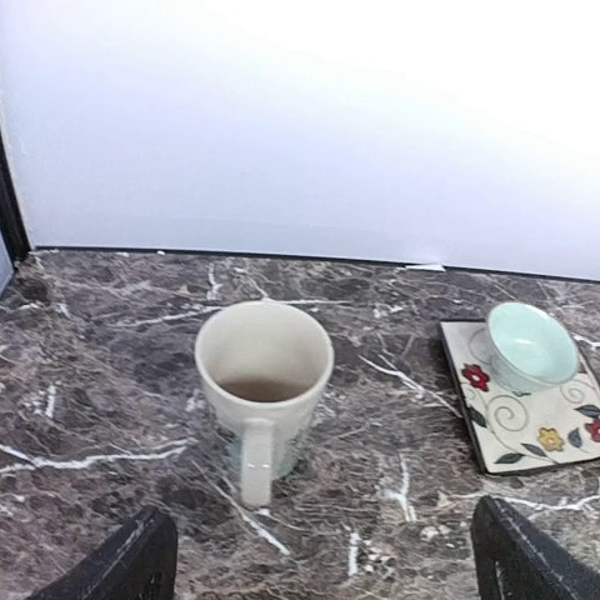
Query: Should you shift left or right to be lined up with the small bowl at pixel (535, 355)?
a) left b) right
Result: b
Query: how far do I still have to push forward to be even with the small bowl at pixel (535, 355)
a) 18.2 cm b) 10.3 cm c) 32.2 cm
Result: c
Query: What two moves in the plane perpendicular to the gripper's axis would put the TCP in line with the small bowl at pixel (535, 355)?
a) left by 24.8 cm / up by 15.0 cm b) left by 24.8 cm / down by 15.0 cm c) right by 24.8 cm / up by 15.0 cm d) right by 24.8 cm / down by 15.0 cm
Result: d
